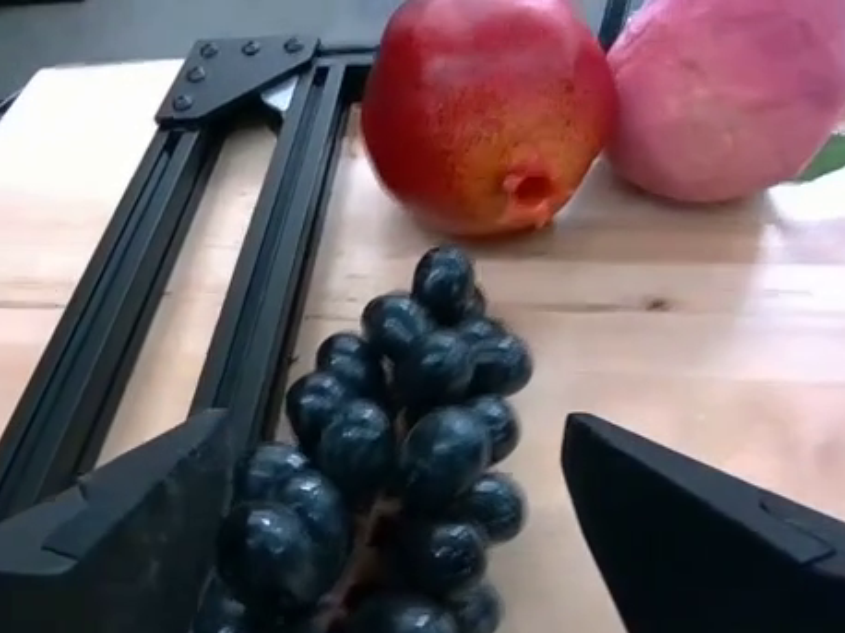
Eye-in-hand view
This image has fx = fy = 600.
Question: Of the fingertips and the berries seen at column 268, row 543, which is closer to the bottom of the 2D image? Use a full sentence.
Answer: The berries seen at column 268, row 543 is nearer the bottom of the 2D image than the fingertips.

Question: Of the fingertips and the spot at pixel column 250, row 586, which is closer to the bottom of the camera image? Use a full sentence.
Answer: The spot at pixel column 250, row 586 is nearer the bottom of the camera image than the fingertips.

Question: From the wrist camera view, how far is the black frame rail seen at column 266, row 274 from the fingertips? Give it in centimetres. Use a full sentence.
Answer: The gap between the jaw tips and the black frame rail seen at column 266, row 274 is about 10.9 centimeters.

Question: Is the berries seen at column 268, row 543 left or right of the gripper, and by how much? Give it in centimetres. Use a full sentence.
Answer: The lateral move that lines the hand up with the berries seen at column 268, row 543 is 2.7 centimeters left.

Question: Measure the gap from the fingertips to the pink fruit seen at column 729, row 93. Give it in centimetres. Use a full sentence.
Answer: Measured from the fingertips, the pink fruit seen at column 729, row 93 is 14.6 centimeters away.

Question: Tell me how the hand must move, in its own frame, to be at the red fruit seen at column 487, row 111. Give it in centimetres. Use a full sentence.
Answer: The hand-frame displacement from the fingertips to the red fruit seen at column 487, row 111 is 2.8 centimeters right, 5.8 centimeters up and 8.7 centimeters forward.

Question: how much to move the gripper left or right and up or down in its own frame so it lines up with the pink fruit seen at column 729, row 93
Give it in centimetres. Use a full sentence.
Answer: The in-plane displacement from the gripper axis to the pink fruit seen at column 729, row 93 amounts to 9.8 centimeters right and 6.3 centimeters up.

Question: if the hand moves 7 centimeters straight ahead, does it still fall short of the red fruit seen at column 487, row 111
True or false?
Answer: true

